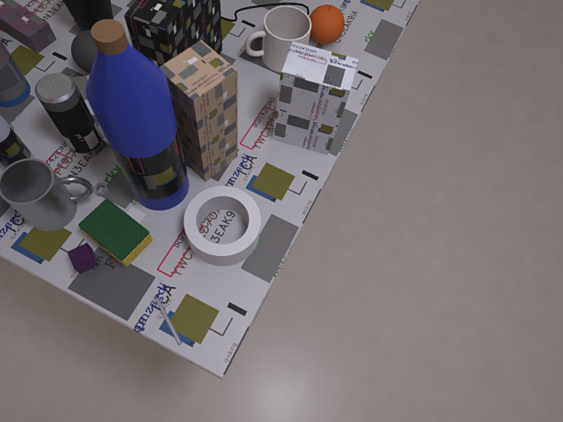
For this image, is the cube at x=83, y=258 less than 0.4 metres away from the camera? (Y/N) N
what depth is the box at x=312, y=96 at
(in m) Just the number. 0.618
How far is the mug at x=281, y=27 from me, looking through this camera in m? Just the number. 0.809
